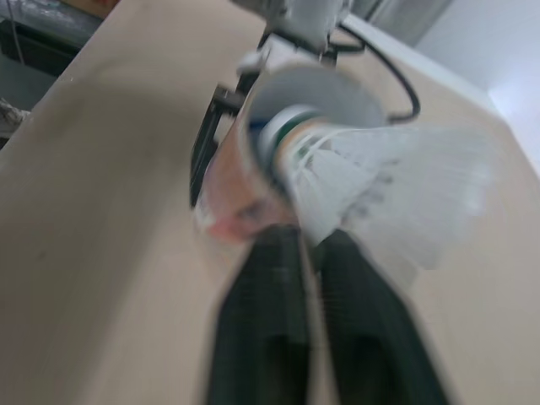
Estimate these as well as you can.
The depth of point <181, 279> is 0.211 m.
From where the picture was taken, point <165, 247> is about 0.218 m away.
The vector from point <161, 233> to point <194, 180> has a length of 0.048 m.
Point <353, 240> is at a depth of 0.082 m.
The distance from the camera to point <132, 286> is 0.196 m.
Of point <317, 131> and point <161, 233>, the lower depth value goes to point <317, 131>.
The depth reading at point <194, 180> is 0.201 m.
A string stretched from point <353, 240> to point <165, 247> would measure 0.165 m.
